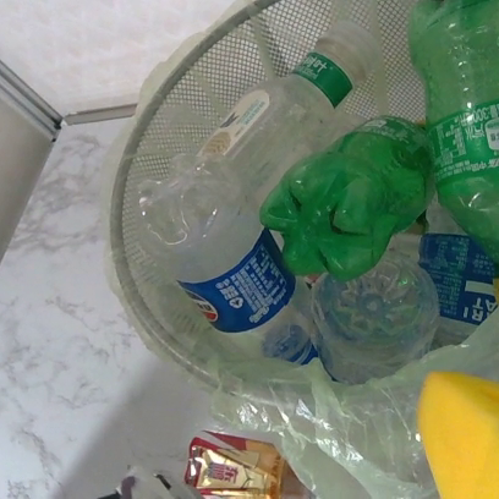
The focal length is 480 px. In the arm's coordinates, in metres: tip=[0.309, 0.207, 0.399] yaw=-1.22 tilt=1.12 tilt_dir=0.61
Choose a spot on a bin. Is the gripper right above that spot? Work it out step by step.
Bin: at (182, 102)
Spot straight below the gripper: (337, 462)
Error right in the picture ≈ -0.073 m
Error up in the picture ≈ 0.228 m
Picture right, in the arm's axes = (cos(yaw), sin(yaw)) = (cos(-1.22), sin(-1.22)) = (0.344, -0.939)
Picture up, in the arm's axes = (-sin(yaw), cos(yaw)) = (0.939, 0.344)
Move = error right × picture right + error up × picture up = -0.073 × (0.344, -0.939) + 0.228 × (0.939, 0.344) = (0.189, 0.147) m
Target = tip + move = (0.309, 0.207) + (0.189, 0.147) = (0.498, 0.354) m
Length of the move = √(0.189² + 0.147²) = 0.239 m
Lined up (within 0.02 m)? 0.239 ≥ 0.02, so no
